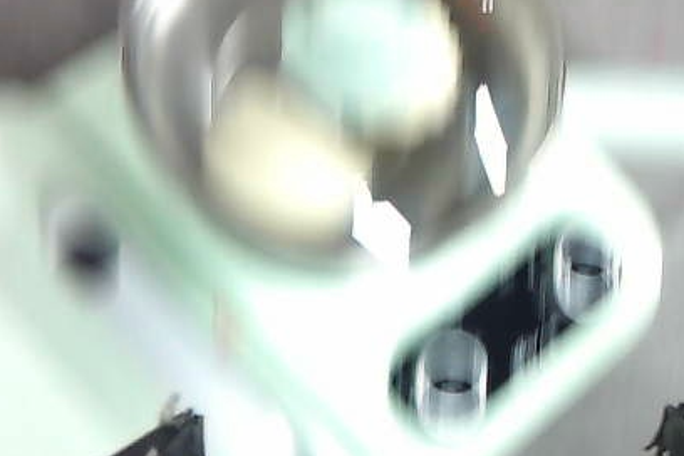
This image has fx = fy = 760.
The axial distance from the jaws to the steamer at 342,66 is 137 millimeters.
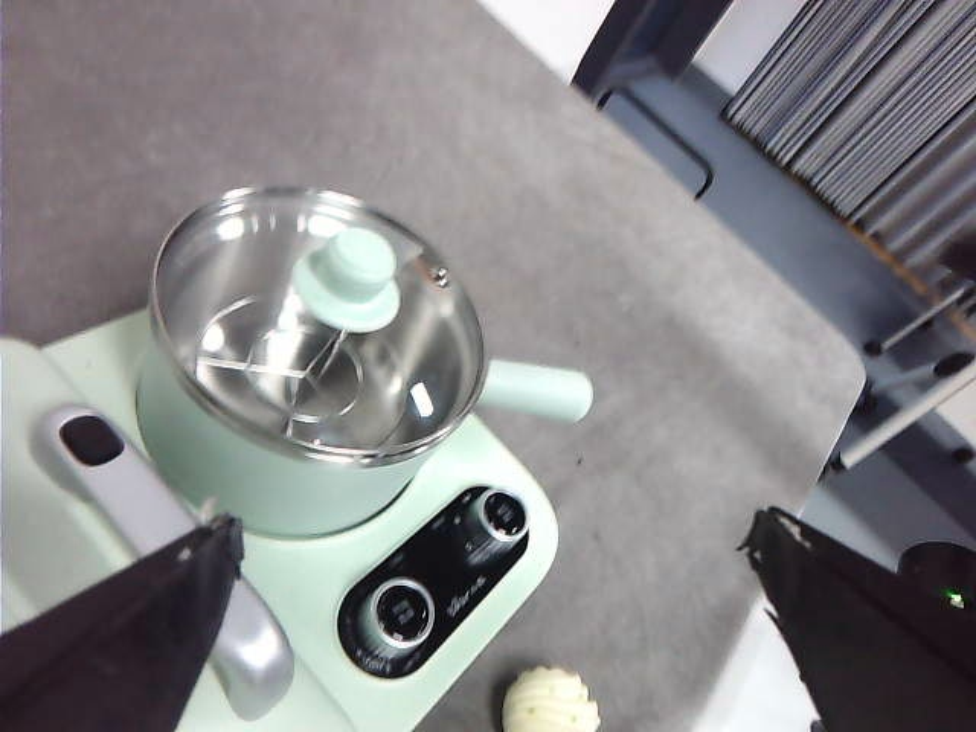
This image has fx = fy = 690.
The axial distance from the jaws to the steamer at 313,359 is 229 millimeters.
